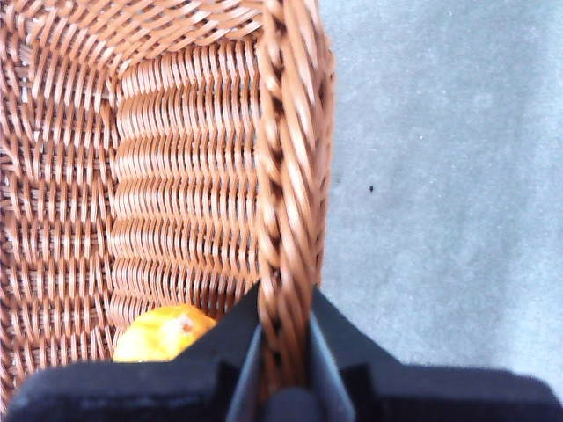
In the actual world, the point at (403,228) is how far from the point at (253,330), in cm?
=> Roughly 17.9 cm
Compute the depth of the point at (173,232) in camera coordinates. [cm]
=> Roughly 20.8 cm
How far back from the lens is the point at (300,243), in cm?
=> Roughly 9.7 cm
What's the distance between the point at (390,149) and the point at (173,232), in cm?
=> Roughly 14.8 cm
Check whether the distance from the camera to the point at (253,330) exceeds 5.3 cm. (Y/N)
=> Y
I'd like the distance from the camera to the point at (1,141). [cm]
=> Roughly 21.6 cm
